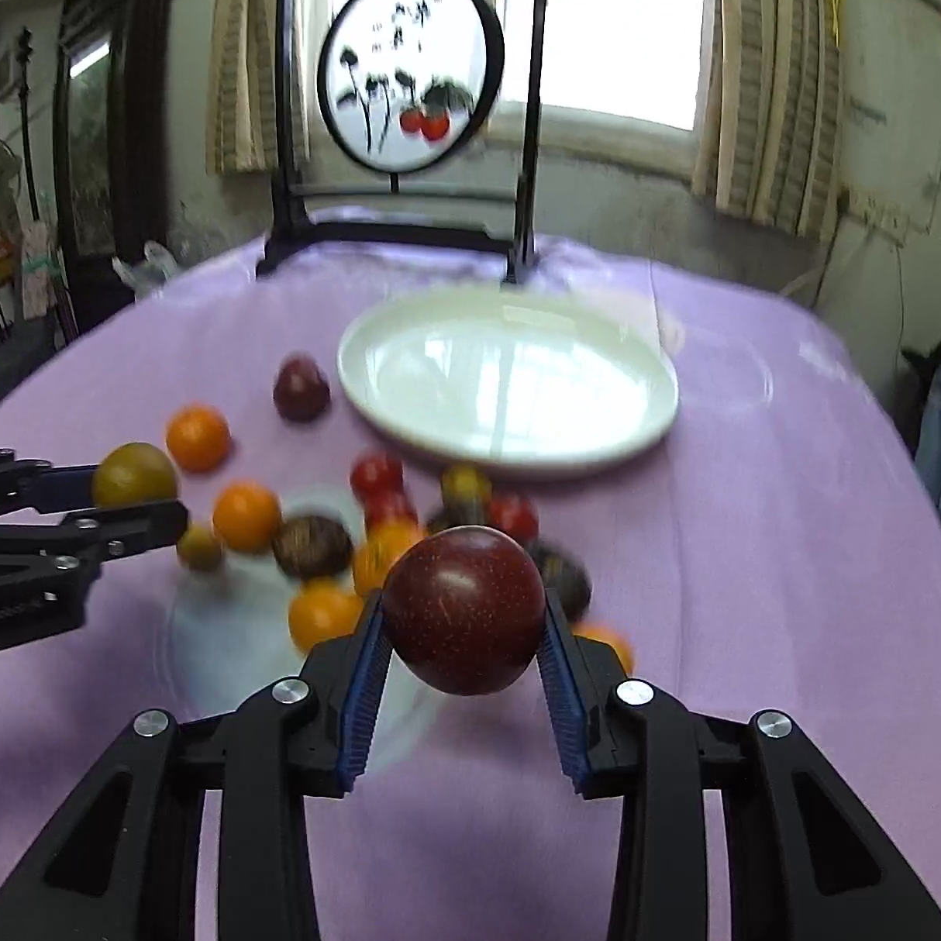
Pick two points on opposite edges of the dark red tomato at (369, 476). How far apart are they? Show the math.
Real size ≈ 3.1 cm
Edge pixels: (349, 482), (402, 467)
Apparent size = √((402 - 349)² + (482 - 467)²) = 55 px
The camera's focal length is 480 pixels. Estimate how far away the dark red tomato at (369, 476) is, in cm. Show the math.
Distance from the camera = focal length × real size / apparent size = 480 × 3.1 / 55 = 27.1 cm
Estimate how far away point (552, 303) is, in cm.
43.0
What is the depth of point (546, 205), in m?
1.031
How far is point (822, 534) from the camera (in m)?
0.257
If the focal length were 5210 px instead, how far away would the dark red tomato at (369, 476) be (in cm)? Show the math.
Distance from the camera = focal length × real size / apparent size = 5210 × 3.1 / 55 = 293.7 cm
